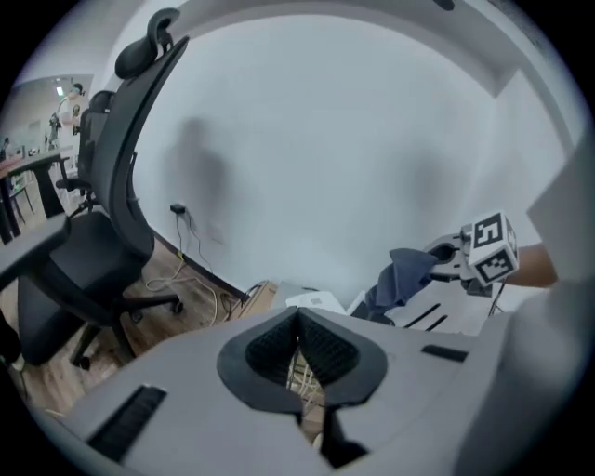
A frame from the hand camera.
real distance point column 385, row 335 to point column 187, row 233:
919 mm
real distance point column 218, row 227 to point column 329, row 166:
519 mm
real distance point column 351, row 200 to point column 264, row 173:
294 mm
